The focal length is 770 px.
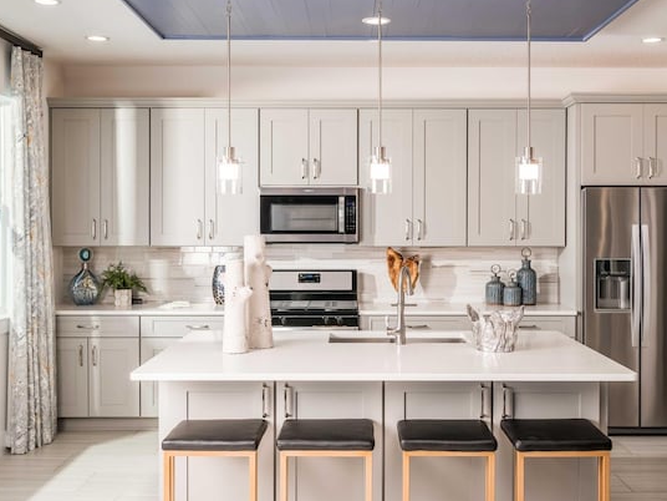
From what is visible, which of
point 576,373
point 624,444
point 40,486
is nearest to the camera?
point 576,373

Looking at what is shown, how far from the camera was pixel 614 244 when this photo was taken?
5.09 metres

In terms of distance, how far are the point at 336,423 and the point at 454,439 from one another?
52cm

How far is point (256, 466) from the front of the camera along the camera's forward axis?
3.09 m

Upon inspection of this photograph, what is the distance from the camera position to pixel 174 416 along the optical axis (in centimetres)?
339

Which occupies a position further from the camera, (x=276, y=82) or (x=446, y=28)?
(x=276, y=82)

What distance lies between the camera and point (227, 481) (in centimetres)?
340

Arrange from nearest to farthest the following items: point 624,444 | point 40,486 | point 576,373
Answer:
1. point 576,373
2. point 40,486
3. point 624,444

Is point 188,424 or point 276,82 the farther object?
point 276,82

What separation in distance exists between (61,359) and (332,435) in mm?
2909

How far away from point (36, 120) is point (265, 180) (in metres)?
1.53

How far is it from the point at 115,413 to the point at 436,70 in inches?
132

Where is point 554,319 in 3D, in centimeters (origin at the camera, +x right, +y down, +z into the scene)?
(150, 47, 519)

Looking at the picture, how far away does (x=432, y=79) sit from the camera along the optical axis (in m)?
5.70

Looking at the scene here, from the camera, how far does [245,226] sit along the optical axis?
5482mm

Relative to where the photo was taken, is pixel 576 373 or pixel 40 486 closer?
pixel 576 373

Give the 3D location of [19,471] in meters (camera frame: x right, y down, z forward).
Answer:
(-1.79, 1.26, 4.42)

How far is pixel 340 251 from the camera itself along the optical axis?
5.77m

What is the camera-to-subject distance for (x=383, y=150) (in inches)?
127

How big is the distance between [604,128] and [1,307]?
407cm

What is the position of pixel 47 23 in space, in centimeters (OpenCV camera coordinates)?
(-165, -131, 449)

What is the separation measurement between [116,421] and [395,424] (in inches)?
106

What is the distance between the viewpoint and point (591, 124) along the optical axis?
5.16 meters
